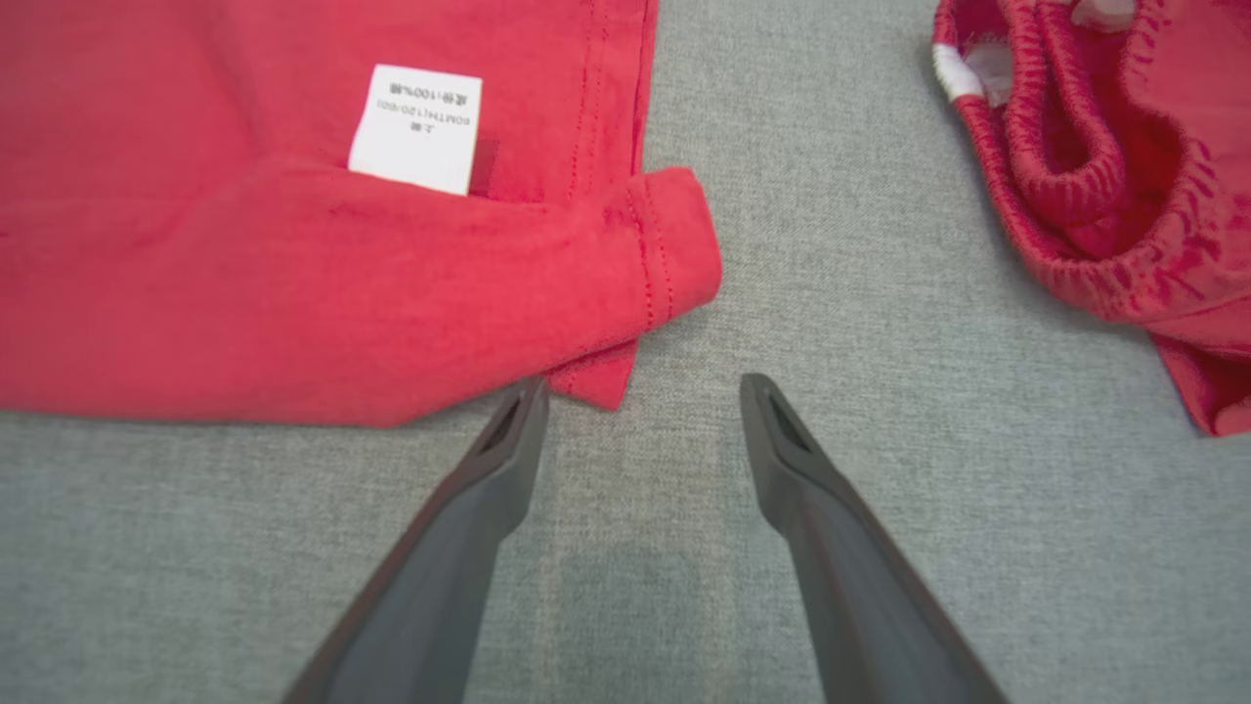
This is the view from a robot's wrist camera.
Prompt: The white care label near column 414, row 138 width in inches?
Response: I'd say 1.1 inches.

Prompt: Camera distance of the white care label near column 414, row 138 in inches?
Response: Close to 4.6 inches.

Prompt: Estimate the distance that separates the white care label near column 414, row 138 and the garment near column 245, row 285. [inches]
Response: Somewhere around 2.0 inches.

